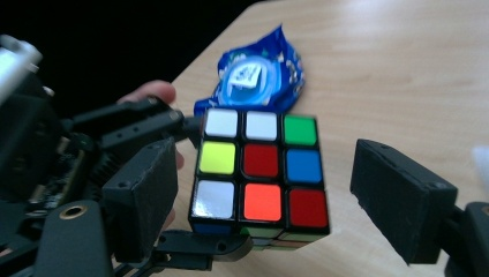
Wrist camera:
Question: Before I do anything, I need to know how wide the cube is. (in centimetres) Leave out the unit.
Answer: 5.5

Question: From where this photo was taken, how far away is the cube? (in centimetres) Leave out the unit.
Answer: 10.6

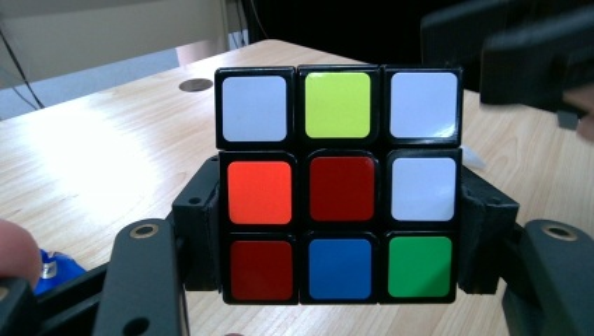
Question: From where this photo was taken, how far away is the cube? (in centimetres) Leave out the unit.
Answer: 7.5

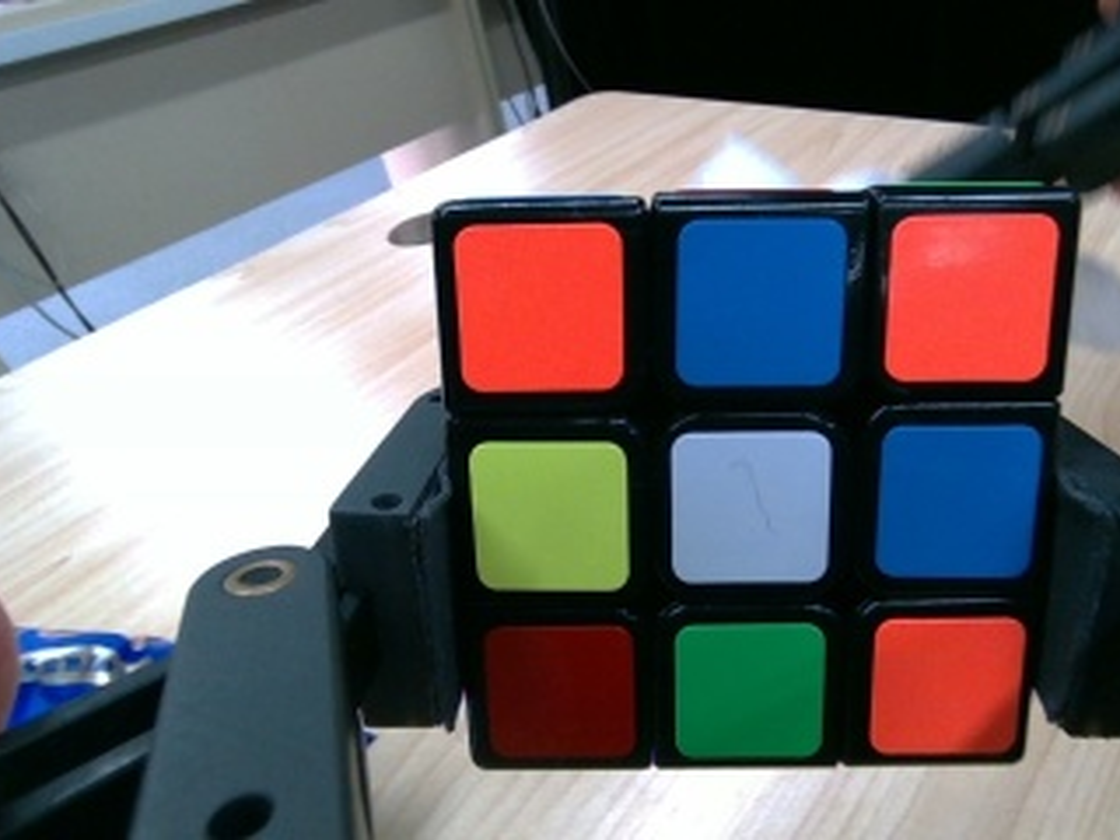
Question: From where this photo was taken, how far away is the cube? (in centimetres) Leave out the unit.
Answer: 7.6

